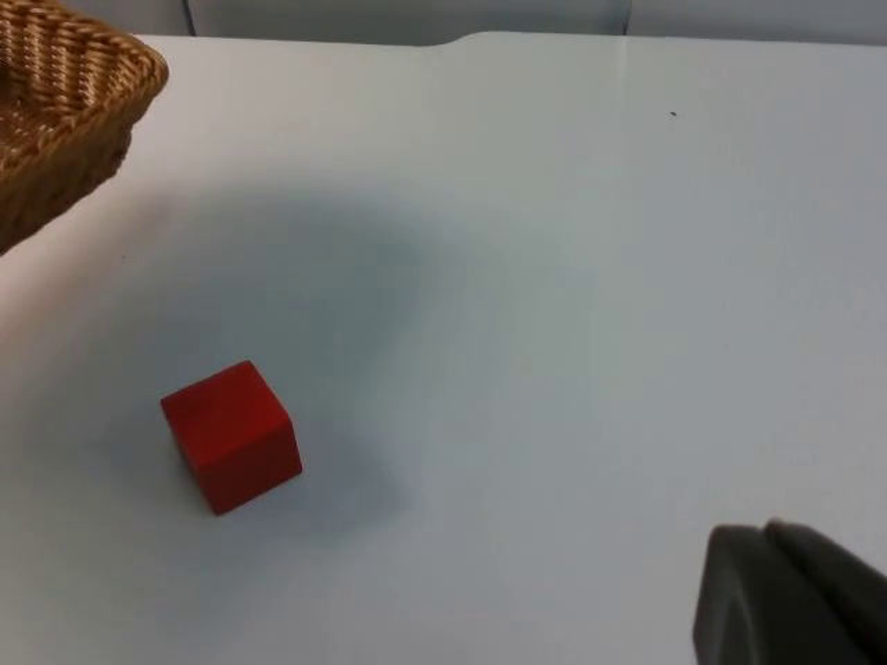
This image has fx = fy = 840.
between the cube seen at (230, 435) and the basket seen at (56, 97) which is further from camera the basket
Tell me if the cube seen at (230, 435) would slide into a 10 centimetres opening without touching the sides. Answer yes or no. yes
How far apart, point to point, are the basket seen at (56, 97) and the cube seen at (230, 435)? 9.0 inches
